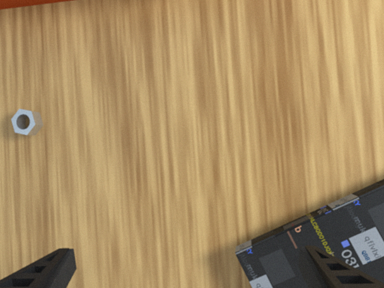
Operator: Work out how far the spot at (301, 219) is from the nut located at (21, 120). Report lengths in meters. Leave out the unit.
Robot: 0.190
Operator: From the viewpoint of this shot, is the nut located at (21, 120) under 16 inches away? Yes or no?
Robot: yes
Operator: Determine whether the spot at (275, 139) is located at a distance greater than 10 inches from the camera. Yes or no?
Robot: no
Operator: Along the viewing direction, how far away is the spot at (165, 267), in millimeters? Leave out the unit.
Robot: 198
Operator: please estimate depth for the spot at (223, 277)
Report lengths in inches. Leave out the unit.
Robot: 7.5
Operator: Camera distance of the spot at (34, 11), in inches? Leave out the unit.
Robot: 8.6
